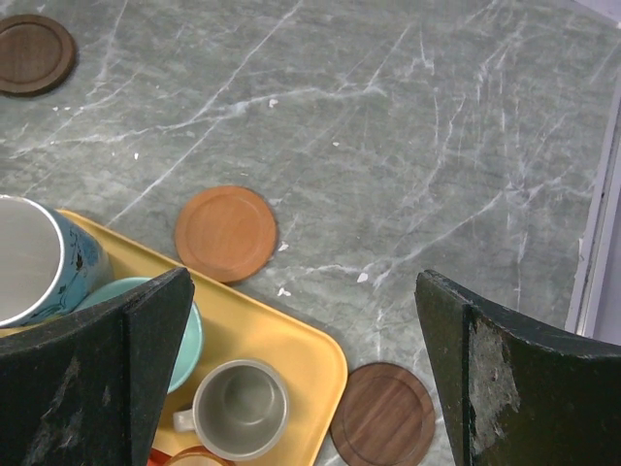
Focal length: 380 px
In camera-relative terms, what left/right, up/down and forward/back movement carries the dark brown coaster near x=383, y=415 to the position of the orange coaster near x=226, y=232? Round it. Left: 14 centimetres, up: 15 centimetres, forward: 2 centimetres.
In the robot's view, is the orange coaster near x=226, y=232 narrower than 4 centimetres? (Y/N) N.
